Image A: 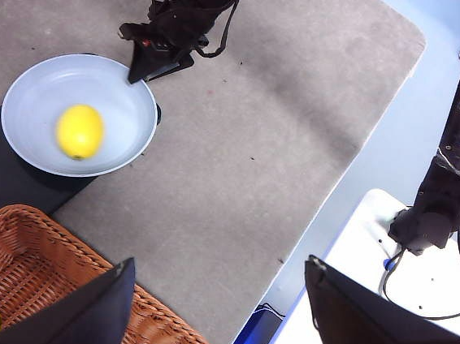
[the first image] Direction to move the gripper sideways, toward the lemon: left.
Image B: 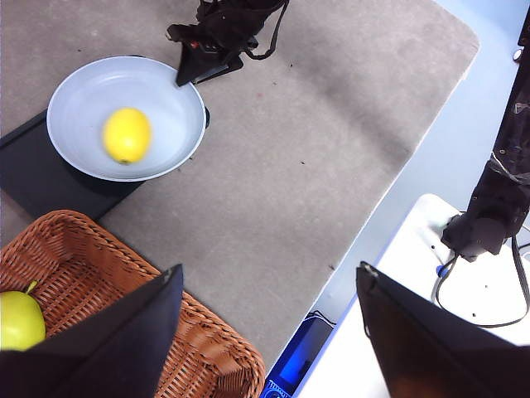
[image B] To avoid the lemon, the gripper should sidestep right.
